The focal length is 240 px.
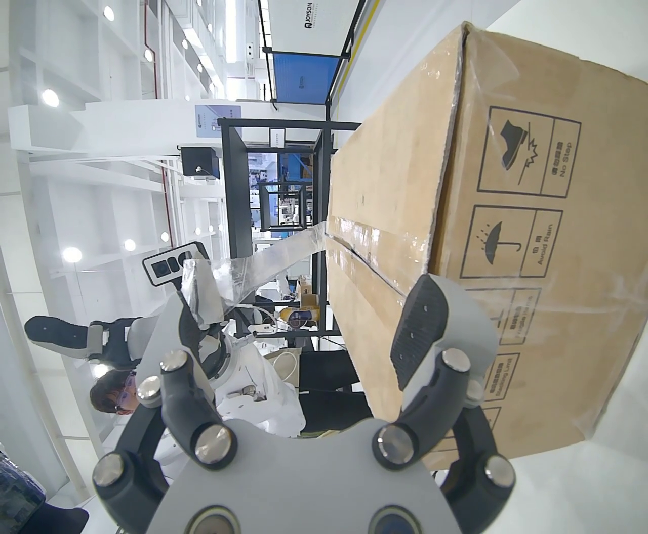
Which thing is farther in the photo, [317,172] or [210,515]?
[317,172]

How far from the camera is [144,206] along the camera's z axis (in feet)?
15.050

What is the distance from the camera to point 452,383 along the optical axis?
69 mm

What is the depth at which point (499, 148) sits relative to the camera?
0.322 feet

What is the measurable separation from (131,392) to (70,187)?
3.771 meters

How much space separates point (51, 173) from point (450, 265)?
14.906 ft

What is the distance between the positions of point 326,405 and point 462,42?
1038 millimetres

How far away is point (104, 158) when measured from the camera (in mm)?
3056

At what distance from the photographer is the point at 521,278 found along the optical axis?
0.387 ft

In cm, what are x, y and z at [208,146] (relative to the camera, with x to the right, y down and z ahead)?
(-150.7, -166.4, 326.3)

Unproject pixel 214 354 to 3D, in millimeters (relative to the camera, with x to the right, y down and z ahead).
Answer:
(-111, 93, 263)

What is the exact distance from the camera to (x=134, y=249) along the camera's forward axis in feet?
14.038

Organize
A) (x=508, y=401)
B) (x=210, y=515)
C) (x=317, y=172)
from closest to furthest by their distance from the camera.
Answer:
(x=210, y=515)
(x=508, y=401)
(x=317, y=172)

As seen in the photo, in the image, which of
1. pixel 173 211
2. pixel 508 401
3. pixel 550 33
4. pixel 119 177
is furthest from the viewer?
pixel 173 211

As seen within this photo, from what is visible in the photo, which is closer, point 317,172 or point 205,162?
point 317,172

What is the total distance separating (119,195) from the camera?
397.5 cm

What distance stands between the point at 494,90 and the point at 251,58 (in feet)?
19.661

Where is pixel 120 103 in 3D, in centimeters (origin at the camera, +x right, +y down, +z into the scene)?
(-257.2, -216.9, 295.7)

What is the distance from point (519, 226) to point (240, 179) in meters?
0.944

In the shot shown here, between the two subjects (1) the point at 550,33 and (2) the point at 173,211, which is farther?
(2) the point at 173,211

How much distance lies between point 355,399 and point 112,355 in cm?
94.5

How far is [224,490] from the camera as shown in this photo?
0.050 metres

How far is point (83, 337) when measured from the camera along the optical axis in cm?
18.6
